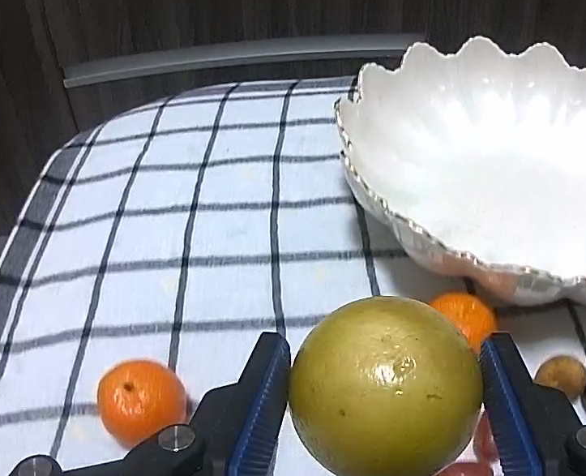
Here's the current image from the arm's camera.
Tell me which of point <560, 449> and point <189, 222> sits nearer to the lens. point <560, 449>
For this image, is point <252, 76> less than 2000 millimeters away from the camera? yes
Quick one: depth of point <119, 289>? about 317 millimeters
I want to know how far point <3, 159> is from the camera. about 836 millimeters
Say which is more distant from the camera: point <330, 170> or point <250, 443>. point <330, 170>
